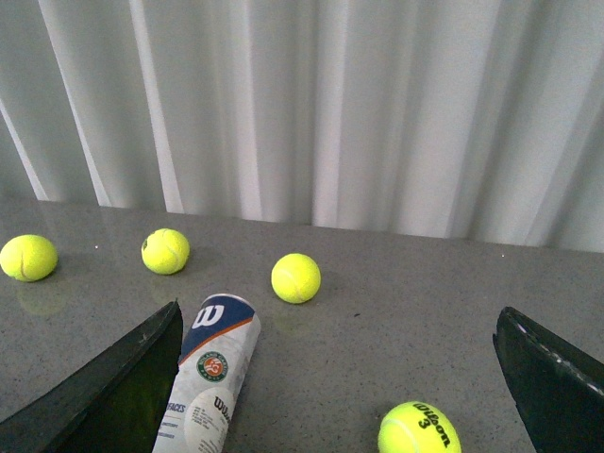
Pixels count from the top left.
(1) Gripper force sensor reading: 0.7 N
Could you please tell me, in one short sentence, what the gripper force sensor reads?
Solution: The gripper force sensor reads 0.7 N.
(2) What's the difference between how far the spot at pixel (x=386, y=237) is and how far the spot at pixel (x=496, y=56) is from the camera? A rough figure will do.
Solution: 15 centimetres.
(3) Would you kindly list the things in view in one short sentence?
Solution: There are four tennis balls, a Wilson tennis ball can, a dark tabletop, a curtain and two black gripper fingers.
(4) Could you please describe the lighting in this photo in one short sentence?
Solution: The scene is evenly and softly lit, with no harsh shadows.
(5) please estimate depth for the tennis can at (x=212, y=378)
A rough figure will do.
Solution: 33 centimetres.
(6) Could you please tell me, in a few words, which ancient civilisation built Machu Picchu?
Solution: The Inca civilisation
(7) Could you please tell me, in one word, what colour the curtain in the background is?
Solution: Grey
